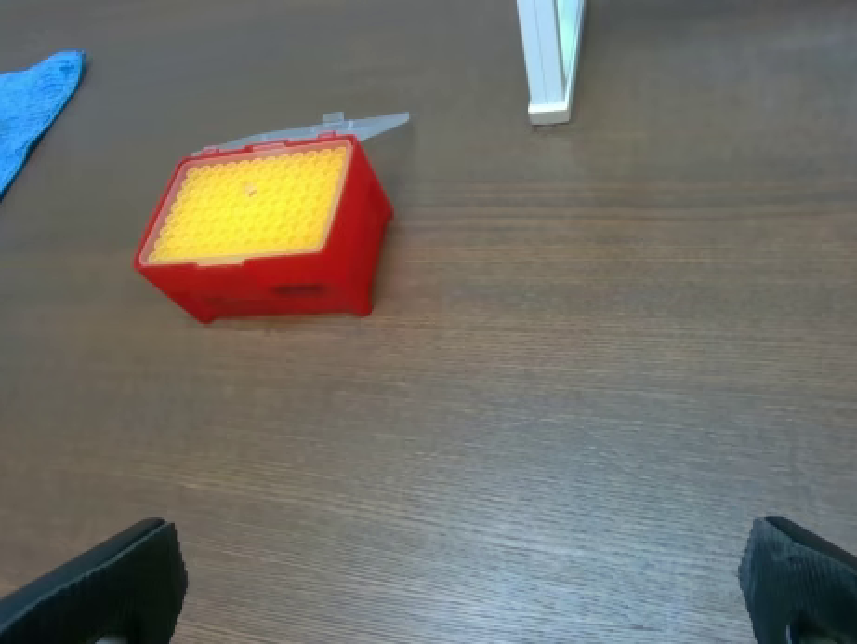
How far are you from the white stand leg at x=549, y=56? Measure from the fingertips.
331 mm.
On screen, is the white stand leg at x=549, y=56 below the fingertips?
No.
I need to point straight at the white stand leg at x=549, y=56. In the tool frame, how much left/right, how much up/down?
Right 46 mm and up 50 mm.
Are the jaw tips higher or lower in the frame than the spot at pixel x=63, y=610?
Higher.
